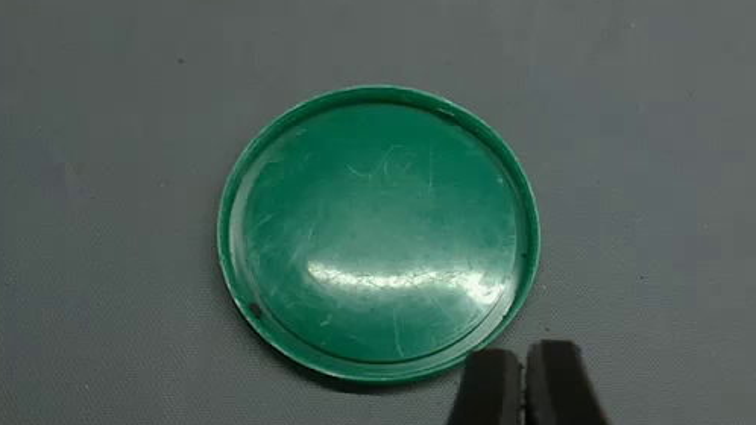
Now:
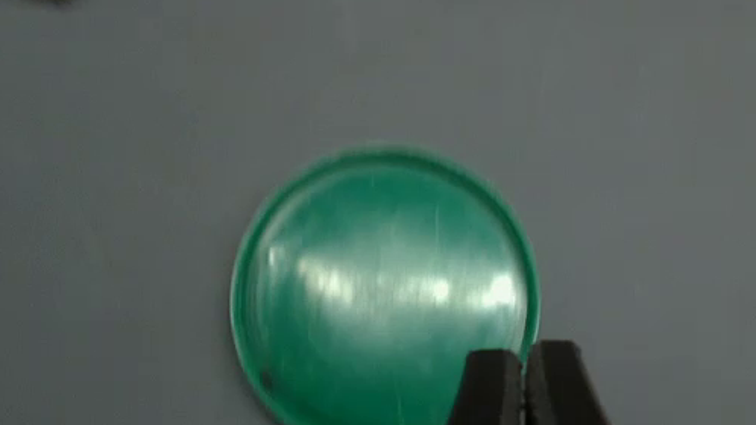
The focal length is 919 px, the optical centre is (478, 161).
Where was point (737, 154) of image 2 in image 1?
[731, 100]
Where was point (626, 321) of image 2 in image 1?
[629, 258]
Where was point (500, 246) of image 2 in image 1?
[498, 184]
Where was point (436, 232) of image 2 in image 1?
[431, 169]
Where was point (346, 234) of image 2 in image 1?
[338, 170]
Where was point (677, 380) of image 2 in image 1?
[685, 316]
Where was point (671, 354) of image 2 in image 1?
[677, 290]
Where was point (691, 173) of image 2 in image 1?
[687, 118]
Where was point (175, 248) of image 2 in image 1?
[159, 185]
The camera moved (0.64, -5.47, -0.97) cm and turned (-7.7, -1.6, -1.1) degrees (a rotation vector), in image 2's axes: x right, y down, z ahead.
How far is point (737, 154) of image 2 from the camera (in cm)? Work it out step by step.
Match in image 1: (731, 100)
Lens distortion: small
Without the rotation = (731, 100) rotated by (7.7, 1.6, 1.1) degrees = (766, -22)
Parallax in y = -22 − 154 = -176 px
Pixels from centre = -22 − 161 = -183 px
Depth = (focal length × move down − pixels from centre × move ahead) / parallax = (919 × (-5.47) − (-183) × (-0.97)) / (-176) = (-5026.93 − 177.51) / (-176) = -5204.44 / (-176) = 29.6 cm
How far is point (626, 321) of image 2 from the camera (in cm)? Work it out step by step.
Match in image 1: (629, 258)
Lens distortion: small
Without the rotation = (629, 258) rotated by (7.7, 1.6, 1.1) degrees = (654, 137)
Parallax in y = 137 − 321 = -184 px
Pixels from centre = 137 − 161 = -24 px
Depth = (focal length × move down − pixels from centre × move ahead) / parallax = (919 × (-5.47) − (-24) × (-0.97)) / (-184) = (-5026.93 − 23.28) / (-184) = -5050.21 / (-184) = 27.4 cm
